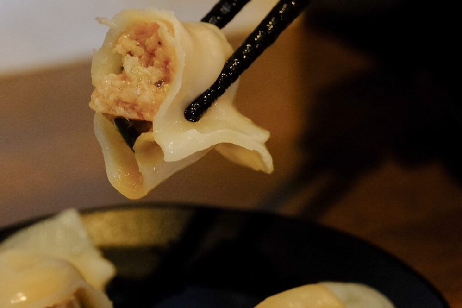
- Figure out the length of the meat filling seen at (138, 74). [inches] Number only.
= 1.1
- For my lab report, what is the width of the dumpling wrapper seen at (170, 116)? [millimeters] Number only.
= 44
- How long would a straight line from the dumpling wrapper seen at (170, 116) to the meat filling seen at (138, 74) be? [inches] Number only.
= 0.6
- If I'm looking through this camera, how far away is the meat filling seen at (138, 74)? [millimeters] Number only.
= 313
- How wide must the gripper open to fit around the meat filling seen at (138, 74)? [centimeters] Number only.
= 1.8
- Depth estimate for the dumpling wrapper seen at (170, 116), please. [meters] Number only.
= 0.307
